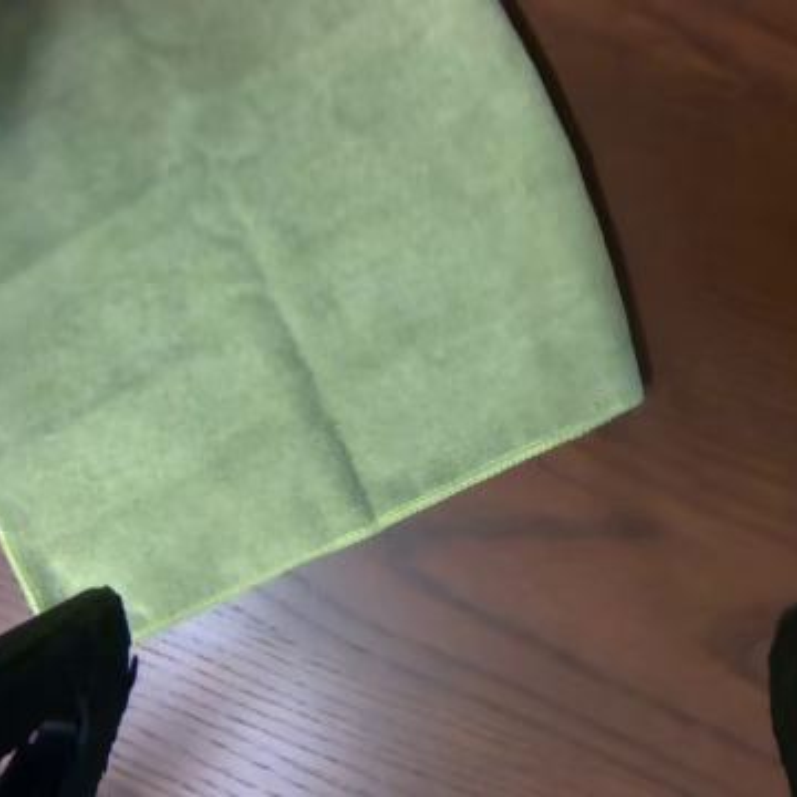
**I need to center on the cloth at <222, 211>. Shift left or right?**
left

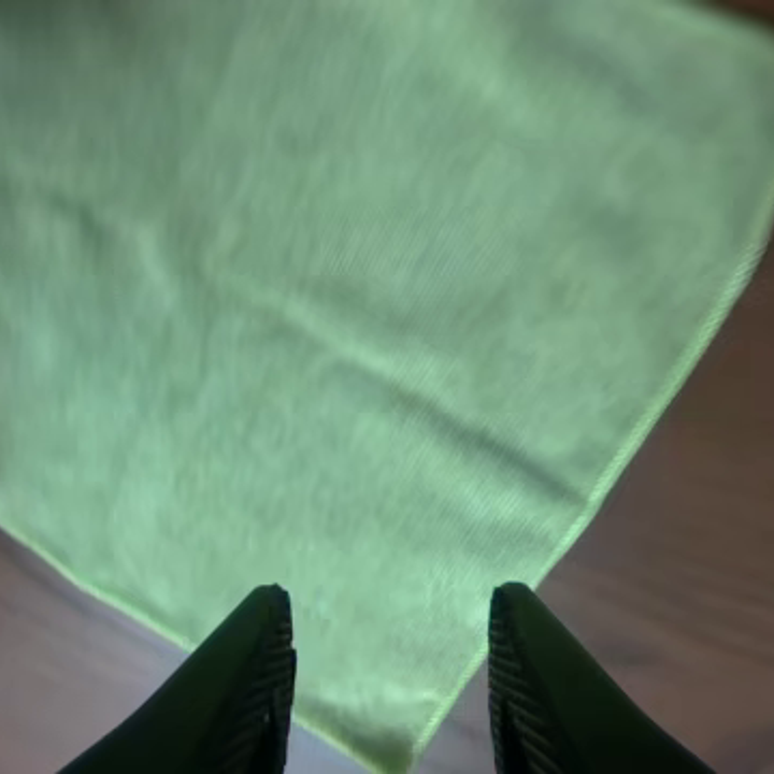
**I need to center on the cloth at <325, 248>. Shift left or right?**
left

